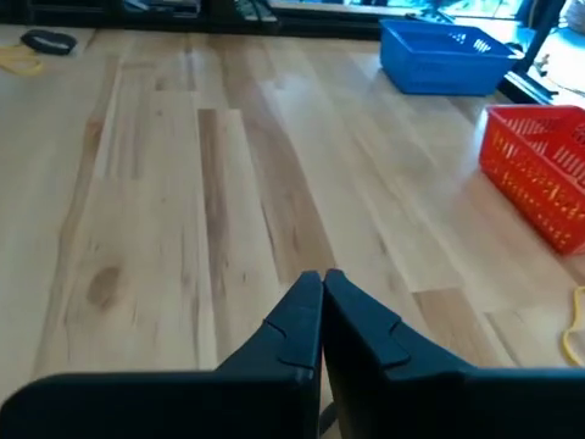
1. Estimate how far from the lens point 436,339 is. Roughly is fine.
roughly 25 cm
2. How long would a straight line from point 570,273 to point 194,55 be? Roughly is fine.
roughly 47 cm
3. How far would I have to move to get from point 310,295 to point 514,32 in a straight line? Roughly is fine.
roughly 416 cm
4. Estimate how far from the lens point 514,32 is. Roughly is fine.
roughly 340 cm
5. Is point 194,55 nearer to the point the photo was taken from than point 310,295? Answer yes or no.
no
